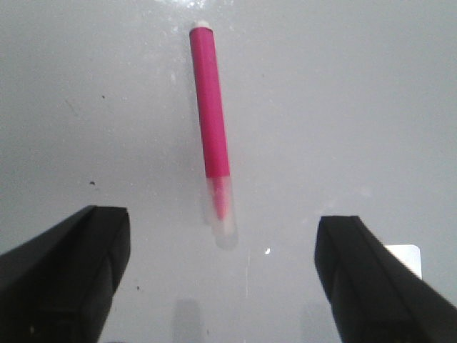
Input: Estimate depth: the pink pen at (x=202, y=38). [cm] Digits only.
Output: 21.9
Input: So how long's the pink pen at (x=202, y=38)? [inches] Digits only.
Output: 5.5
